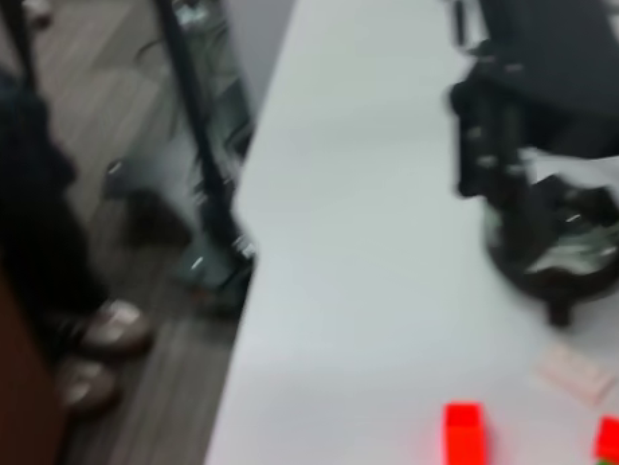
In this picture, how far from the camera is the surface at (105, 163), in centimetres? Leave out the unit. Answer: 189.0
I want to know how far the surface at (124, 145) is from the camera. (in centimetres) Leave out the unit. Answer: 193.3
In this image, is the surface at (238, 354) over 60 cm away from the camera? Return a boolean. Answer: false
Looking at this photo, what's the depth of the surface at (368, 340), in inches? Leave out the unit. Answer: 15.3
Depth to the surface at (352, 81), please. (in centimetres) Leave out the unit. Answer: 57.9
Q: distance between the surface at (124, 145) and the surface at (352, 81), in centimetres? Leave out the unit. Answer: 143.4
